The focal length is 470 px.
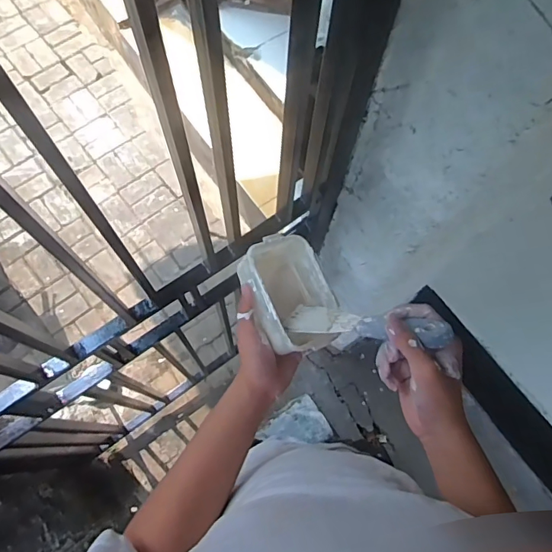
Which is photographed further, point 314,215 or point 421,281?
point 421,281

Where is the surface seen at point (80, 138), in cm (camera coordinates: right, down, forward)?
(-100.2, -70.7, 241.3)

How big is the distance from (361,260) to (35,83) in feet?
7.074

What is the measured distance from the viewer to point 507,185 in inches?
45.80

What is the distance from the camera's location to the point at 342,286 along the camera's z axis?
146.8 centimetres

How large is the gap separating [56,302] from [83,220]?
1.361 ft

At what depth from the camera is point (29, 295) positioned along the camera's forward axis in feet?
6.878

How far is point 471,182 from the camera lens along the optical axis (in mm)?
727

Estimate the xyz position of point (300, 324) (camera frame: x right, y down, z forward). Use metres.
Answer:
(0.028, 0.056, 0.544)

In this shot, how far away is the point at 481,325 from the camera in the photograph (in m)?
1.661

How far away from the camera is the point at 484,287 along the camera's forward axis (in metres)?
1.545

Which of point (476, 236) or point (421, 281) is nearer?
point (476, 236)

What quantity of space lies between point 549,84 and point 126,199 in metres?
2.071

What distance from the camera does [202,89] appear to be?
2.708 metres

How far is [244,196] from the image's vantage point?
2220 mm

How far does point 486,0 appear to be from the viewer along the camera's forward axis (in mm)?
534

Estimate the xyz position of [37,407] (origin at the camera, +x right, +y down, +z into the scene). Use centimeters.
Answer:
(-51.5, 28.4, 101.3)

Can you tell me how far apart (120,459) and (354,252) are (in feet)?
4.274

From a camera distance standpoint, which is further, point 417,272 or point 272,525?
point 417,272

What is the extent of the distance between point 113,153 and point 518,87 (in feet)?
7.257

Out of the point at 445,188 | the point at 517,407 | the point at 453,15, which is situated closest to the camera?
the point at 453,15

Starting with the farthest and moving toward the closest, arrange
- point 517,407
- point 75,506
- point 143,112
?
point 143,112 → point 517,407 → point 75,506

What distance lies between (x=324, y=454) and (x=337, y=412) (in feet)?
5.063
